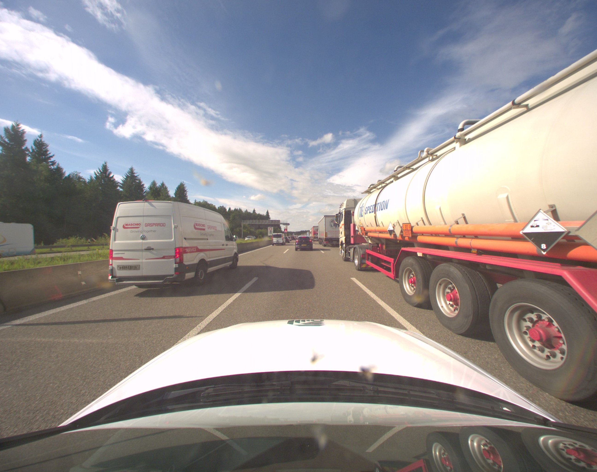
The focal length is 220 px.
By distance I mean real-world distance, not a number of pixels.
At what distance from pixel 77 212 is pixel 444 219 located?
80013 millimetres

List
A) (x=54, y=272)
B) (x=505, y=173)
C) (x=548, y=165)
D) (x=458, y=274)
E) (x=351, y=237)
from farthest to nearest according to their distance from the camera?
(x=351, y=237), (x=54, y=272), (x=458, y=274), (x=505, y=173), (x=548, y=165)

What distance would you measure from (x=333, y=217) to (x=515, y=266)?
84.3 feet

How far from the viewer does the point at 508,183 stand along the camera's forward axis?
2628 millimetres

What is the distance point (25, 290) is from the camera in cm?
535

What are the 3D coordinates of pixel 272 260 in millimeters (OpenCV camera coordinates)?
(-1944, 1605, 14252)

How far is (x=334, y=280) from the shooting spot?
24.5 feet

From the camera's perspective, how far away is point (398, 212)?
227 inches

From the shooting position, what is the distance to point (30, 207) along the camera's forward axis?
149 feet

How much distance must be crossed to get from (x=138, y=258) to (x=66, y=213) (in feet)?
251

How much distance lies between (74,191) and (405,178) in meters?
81.1

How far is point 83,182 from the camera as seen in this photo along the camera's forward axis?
6056 cm

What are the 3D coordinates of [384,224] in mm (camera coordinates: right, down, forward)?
(2591, -315, 7112)

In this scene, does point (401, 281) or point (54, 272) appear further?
point (54, 272)

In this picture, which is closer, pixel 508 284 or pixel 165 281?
pixel 508 284

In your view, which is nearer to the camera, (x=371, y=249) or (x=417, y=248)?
(x=417, y=248)

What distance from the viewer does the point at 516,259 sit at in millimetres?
2611

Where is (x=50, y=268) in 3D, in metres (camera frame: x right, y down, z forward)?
(-6.71, 0.89, 5.95)

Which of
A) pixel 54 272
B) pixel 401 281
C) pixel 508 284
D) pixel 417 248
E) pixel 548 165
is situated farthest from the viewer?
pixel 54 272

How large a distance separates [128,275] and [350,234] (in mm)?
9935

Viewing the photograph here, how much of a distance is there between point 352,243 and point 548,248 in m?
11.0

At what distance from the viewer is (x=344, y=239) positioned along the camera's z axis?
12.6 metres

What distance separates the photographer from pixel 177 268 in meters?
5.70
